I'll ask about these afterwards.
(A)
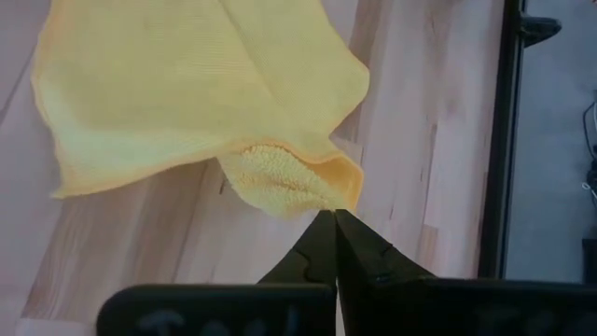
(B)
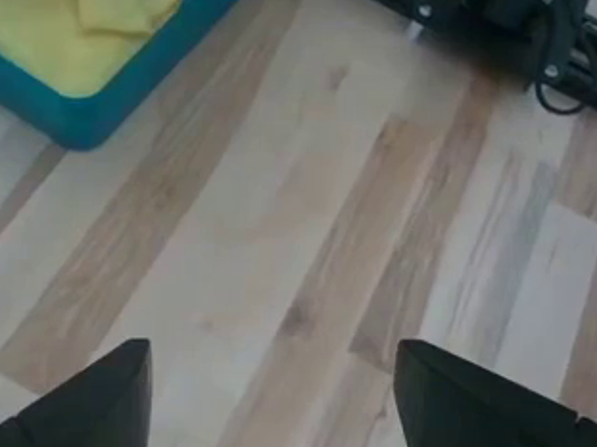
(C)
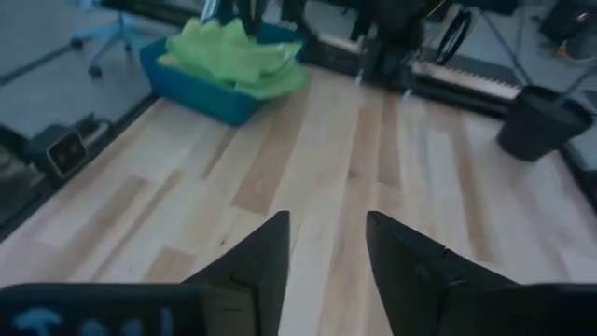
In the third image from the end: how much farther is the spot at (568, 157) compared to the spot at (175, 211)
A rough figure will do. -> 186 centimeters
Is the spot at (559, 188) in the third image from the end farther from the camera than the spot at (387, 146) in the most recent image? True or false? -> True
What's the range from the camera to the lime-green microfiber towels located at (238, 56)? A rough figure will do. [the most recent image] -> 44 centimeters
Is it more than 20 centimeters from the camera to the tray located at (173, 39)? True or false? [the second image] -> True
